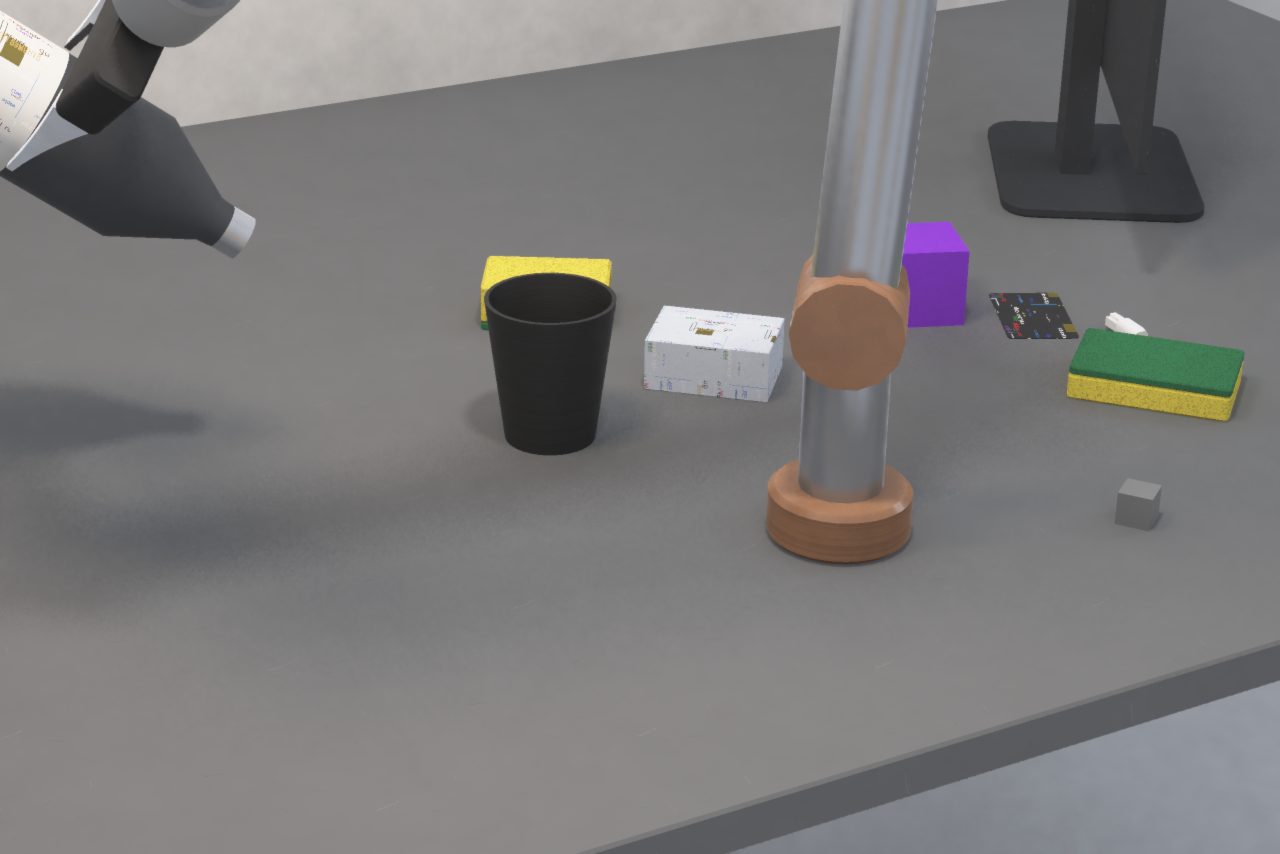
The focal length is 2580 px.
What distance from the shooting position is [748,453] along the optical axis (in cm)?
174.9

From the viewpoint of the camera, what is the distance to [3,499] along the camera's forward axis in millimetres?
1670

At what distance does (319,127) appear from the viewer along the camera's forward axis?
2323 millimetres

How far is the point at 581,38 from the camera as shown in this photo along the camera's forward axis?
2485 mm

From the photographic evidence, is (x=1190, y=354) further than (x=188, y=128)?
No

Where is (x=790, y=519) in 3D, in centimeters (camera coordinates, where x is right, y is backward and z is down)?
(9.4, -160.9, 5.8)

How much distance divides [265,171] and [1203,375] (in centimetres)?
84.6

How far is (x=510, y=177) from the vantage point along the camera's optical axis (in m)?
2.217

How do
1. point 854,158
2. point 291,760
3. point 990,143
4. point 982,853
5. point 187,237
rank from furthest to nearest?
point 982,853, point 990,143, point 187,237, point 854,158, point 291,760

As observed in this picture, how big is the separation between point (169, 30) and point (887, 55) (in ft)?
1.333

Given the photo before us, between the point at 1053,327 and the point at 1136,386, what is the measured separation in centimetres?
14.5

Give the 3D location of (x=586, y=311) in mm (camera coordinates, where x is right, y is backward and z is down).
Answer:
(-37, -1760, -79)

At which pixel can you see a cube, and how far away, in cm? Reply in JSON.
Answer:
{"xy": [1138, 504], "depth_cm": 165.3}

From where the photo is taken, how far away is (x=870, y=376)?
5.110 feet

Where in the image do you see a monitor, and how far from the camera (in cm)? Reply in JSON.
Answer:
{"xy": [1101, 160], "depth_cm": 225.2}

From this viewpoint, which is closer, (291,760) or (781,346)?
(291,760)

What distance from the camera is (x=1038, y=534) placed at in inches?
65.02

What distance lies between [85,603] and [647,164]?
84.8 centimetres

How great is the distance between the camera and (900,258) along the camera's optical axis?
1.553 metres
